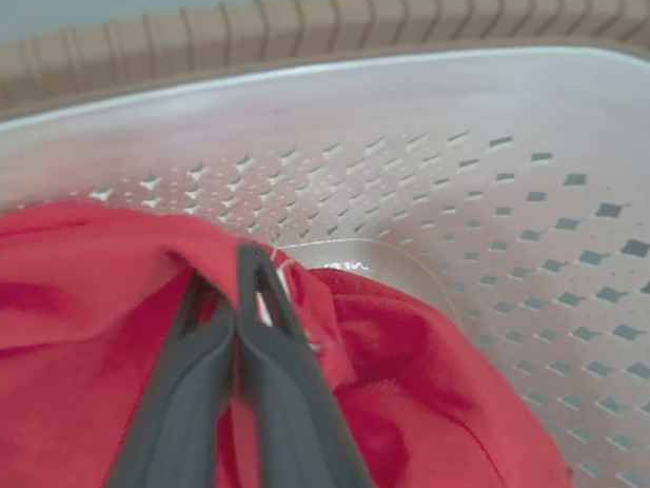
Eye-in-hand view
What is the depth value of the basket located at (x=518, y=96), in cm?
13.1
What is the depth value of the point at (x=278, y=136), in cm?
12.6
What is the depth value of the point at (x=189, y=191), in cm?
14.1
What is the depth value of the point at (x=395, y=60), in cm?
10.7
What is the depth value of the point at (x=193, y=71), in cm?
9.4
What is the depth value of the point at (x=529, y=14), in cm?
10.5
